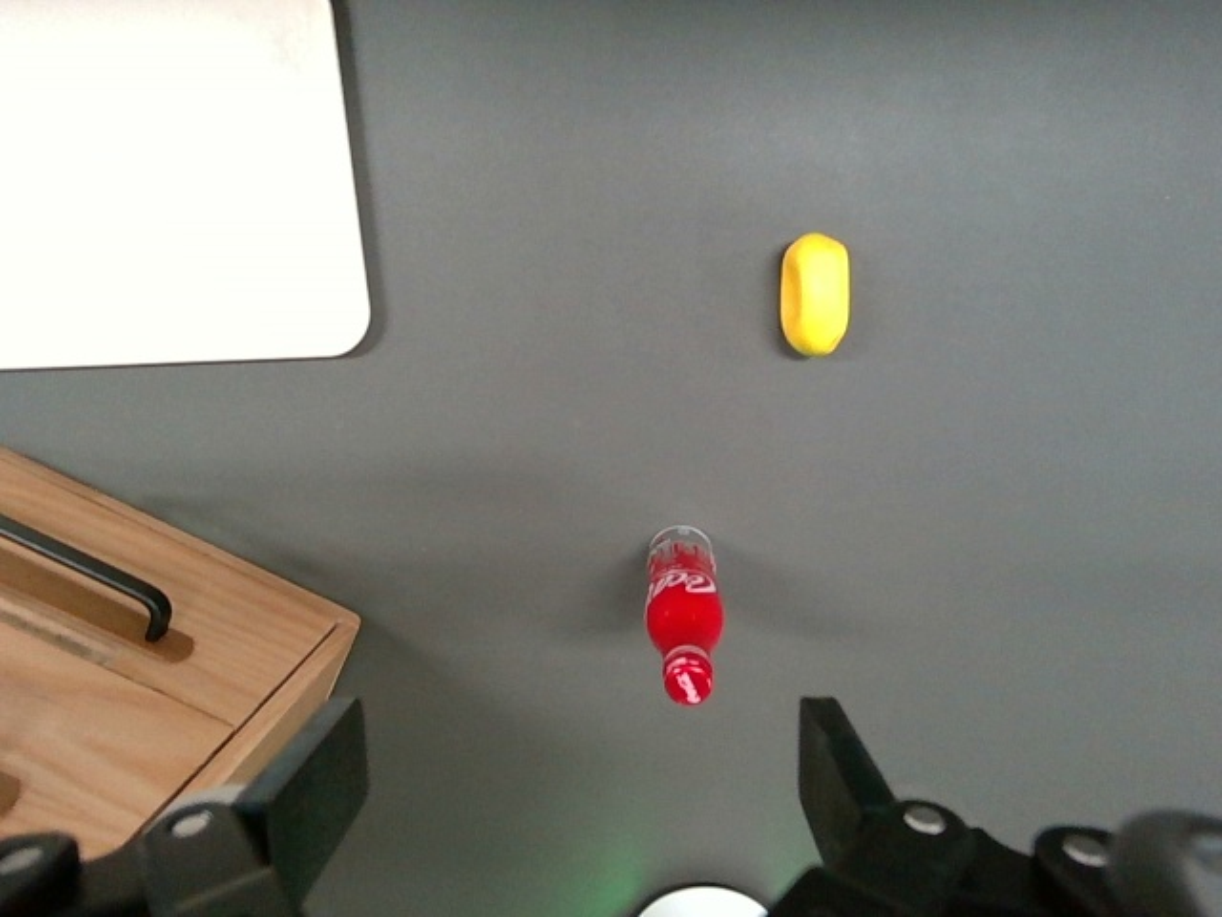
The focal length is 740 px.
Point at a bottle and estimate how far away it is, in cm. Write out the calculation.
Pixel: (684, 616)
Edges: (646, 615), (722, 615)
Size in the image = 722 − 646 = 76 px
Actual size ≈ 4.9 cm
Distance from the camera = focal length × actual size ÷ size in the image = 740 × 4.9 ÷ 76 = 47.7 cm
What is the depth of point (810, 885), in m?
0.077
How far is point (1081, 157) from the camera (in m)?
0.504
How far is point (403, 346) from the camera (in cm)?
55.7
